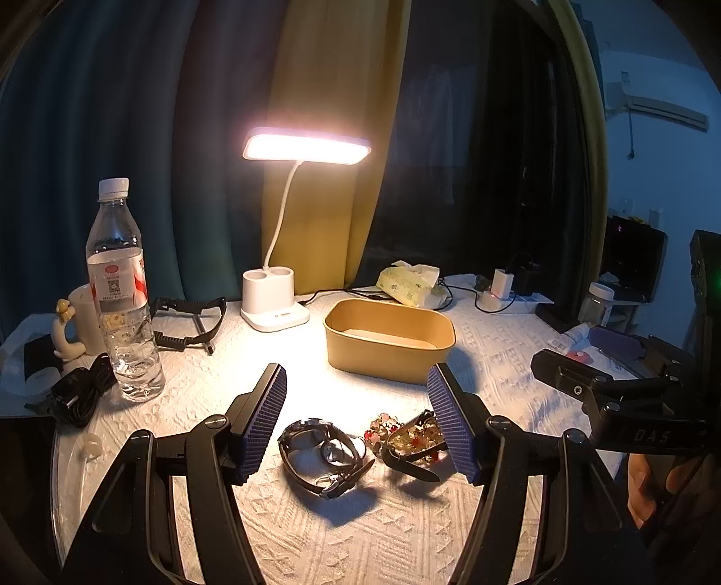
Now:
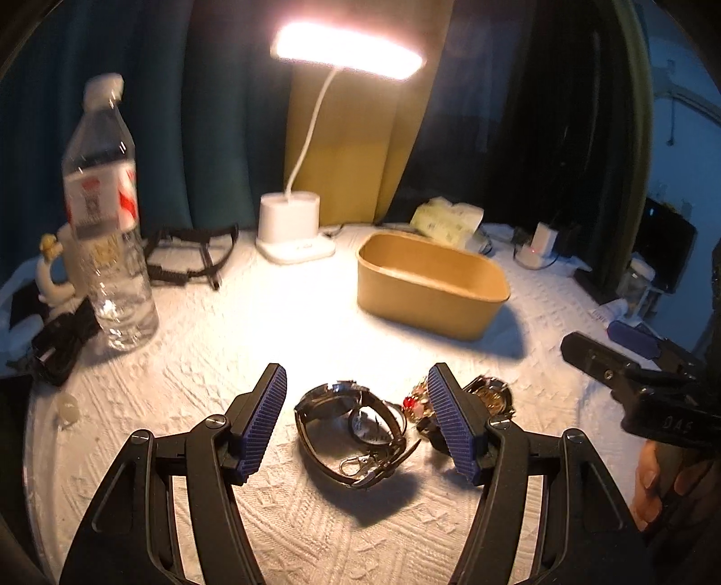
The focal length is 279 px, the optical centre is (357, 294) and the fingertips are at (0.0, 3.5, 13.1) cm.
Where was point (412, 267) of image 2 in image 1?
[374, 326]
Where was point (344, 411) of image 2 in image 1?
[316, 443]
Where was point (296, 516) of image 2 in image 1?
[283, 519]
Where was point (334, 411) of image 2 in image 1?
[308, 443]
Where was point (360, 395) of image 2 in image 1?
[327, 429]
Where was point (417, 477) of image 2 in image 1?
[377, 490]
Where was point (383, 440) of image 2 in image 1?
[348, 463]
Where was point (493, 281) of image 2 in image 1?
[445, 332]
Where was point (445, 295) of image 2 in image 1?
[401, 349]
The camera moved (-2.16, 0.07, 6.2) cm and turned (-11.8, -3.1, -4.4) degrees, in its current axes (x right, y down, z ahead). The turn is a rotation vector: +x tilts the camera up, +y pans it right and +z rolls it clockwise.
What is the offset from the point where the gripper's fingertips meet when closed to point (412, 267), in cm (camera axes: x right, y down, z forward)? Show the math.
In image 1: (374, 326)
Lens distortion: small
Corrected for the turn = (374, 326) rotated by (11.8, 3.1, 4.4) degrees = (389, 270)
Shift in x = 389 − 412 = -23 px
Pixels from centre = 389 − 357 = 32 px
Depth = (focal length × move right − pixels from centre × move ahead) / shift = (279 × (-2.16) − 32 × 6.2) / (-23) = (-602.64 − 198.4) / (-23) = -801.04 / (-23) = 34.8 cm
Right of the camera = (x − centre x) × depth / focal length = (412 − 357) × 34.8 / 279 = 6.9 cm
Down from the camera = (y − centre y) × depth / focal length = (267 − 294) × 34.8 / 279 = -3.4 cm
Offset = (right, down, depth) − fingertips = (6.9, -3.4, 34.8) − (0.0, 3.5, 13.1) = (6.9, -6.9, 21.7) cm
Between the fingers? no
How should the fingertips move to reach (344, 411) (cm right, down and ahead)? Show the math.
In image 1: (316, 443)
Lens distortion: too large to triangulate
Depth by eye ≈ 17.3 cm
Right of the camera ≈ -0.9 cm
Down from the camera ≈ 7.8 cm
Offset = (right, down, depth) − fingertips = (-0.9, 7.8, 17.3) − (0.0, 3.5, 13.1) = (-0.9, 4.3, 4.2) cm
Between the fingers? no
